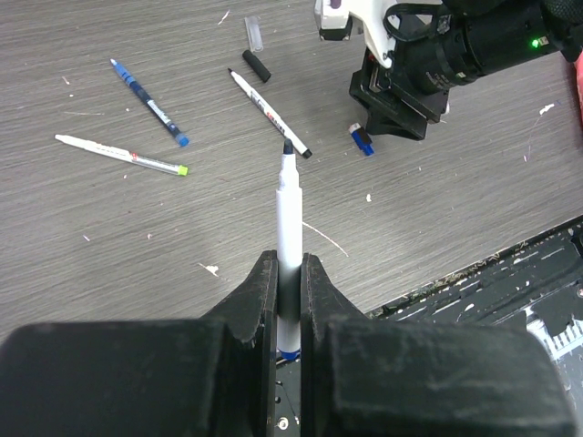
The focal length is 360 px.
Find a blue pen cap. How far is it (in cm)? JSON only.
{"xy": [180, 138], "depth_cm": 36.8}
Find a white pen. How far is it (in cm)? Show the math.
Location: (260, 102)
Edge pixels: (229, 68), (309, 156)
Size in pixels = sqrt((309 - 229)^2 + (156 - 68)^2) = 119 px
True size ≈ 13.4 cm
Distance = focal length * true size / size in pixels = 360 * 13.4 / 119 = 40.5 cm
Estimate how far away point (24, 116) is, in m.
0.35
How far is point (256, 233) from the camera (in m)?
0.37
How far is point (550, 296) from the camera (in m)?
0.43
